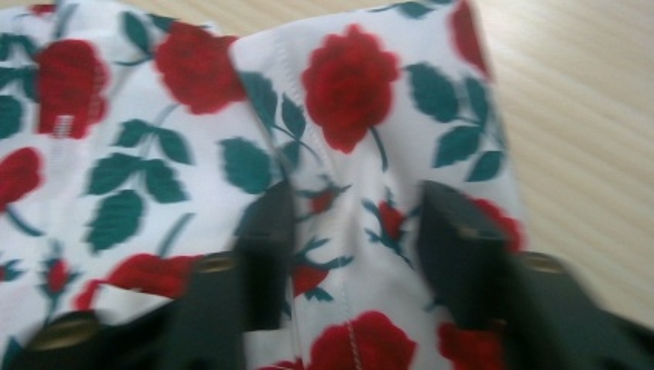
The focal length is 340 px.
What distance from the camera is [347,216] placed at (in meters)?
0.09

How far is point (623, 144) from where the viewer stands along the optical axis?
0.427 feet

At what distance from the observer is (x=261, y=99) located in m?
0.10

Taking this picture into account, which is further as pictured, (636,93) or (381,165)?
(636,93)

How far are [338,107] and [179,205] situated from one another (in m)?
0.05

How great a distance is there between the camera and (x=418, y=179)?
0.302 ft

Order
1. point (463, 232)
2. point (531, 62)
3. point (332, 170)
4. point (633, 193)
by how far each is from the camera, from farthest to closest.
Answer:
point (531, 62) > point (633, 193) > point (332, 170) > point (463, 232)

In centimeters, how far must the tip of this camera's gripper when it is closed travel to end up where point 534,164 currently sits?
7.2

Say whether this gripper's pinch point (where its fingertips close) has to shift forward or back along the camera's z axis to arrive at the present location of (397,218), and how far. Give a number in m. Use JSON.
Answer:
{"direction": "back", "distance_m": 0.023}

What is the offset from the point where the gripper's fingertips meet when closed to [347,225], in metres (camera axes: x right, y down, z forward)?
(-0.003, 0.004, -0.025)

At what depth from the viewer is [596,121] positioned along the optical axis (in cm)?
13.4

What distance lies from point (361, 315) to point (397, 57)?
0.234ft

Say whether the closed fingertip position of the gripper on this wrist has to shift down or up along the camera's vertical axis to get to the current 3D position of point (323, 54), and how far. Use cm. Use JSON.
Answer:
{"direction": "up", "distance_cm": 4.5}

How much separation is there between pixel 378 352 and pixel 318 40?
0.09 meters

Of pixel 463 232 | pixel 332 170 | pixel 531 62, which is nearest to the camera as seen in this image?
pixel 463 232

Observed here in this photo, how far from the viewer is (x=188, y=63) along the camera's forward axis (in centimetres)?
10.3

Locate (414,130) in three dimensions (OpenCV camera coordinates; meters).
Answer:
(0.025, -0.015, 0.094)

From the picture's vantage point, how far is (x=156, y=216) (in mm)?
90

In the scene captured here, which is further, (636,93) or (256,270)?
(636,93)

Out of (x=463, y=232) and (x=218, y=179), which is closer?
(x=463, y=232)

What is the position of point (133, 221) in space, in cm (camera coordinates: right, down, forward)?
(-5.1, 1.0, 8.9)

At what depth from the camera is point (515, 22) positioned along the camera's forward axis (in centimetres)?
15.5

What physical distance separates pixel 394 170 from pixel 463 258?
3.3cm

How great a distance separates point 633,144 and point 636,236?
0.128ft

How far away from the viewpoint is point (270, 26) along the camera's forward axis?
15.0 cm

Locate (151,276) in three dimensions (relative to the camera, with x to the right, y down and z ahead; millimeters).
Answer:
(-44, 23, 84)

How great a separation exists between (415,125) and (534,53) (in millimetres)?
96
